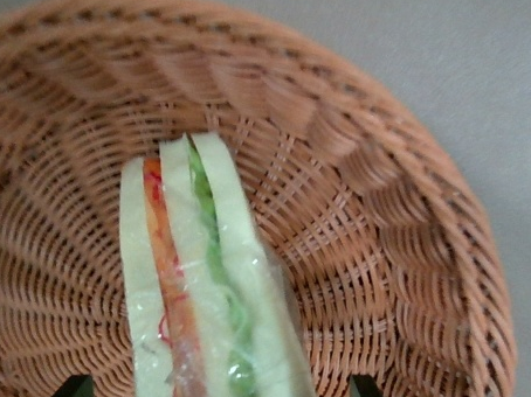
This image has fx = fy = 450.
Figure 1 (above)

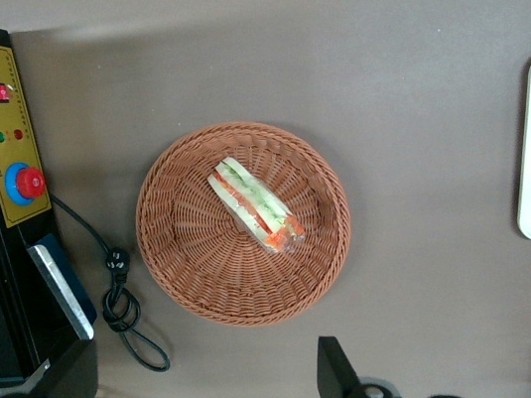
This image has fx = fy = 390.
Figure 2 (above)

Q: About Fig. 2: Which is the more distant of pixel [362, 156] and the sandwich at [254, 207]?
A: pixel [362, 156]
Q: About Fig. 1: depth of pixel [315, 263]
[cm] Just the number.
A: 21.1
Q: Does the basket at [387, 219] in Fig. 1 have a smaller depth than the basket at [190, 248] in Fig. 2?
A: Yes.
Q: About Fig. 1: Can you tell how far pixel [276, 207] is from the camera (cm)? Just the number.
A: 20.7
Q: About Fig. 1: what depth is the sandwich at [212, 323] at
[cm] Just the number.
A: 13.8
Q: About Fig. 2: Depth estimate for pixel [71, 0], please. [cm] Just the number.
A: 51.5
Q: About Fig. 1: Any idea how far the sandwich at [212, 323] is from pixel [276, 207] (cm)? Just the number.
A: 7.9
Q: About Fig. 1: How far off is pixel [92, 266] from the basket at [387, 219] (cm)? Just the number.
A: 14.5
